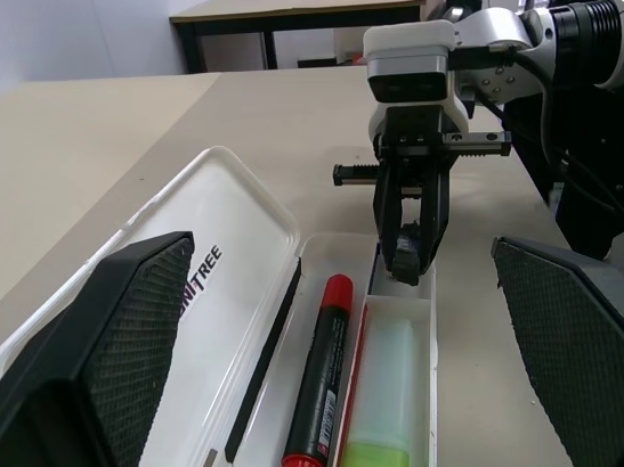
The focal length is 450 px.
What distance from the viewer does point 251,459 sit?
0.200m

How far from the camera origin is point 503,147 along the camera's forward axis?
0.260 m

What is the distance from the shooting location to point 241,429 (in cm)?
20.6

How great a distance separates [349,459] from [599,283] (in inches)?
5.73

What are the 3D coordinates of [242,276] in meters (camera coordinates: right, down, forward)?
(-0.040, 0.024, 0.257)

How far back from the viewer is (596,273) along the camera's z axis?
0.072 meters

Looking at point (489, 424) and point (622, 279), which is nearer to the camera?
point (622, 279)

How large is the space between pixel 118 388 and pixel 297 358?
18.5 cm

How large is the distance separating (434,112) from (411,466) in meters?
0.174

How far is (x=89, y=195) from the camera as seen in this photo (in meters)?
0.419

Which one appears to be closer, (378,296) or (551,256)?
(551,256)

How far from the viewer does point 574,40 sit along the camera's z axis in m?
0.278

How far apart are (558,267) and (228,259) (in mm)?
199

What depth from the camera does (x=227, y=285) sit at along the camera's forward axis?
0.245 metres

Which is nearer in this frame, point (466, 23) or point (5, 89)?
point (466, 23)

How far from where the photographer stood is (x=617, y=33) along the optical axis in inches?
10.86

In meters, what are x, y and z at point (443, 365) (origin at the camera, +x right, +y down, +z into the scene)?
(0.068, 0.069, 0.235)

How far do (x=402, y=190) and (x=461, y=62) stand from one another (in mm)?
84

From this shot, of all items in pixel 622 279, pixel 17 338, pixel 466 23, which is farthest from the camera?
pixel 466 23

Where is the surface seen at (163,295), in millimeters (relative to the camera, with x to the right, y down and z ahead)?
(-28, 12, 85)

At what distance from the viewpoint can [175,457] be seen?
0.179 meters

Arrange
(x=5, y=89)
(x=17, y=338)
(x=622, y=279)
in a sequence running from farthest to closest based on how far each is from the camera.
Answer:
(x=5, y=89) > (x=17, y=338) > (x=622, y=279)

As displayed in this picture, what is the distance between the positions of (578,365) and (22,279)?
0.355 meters
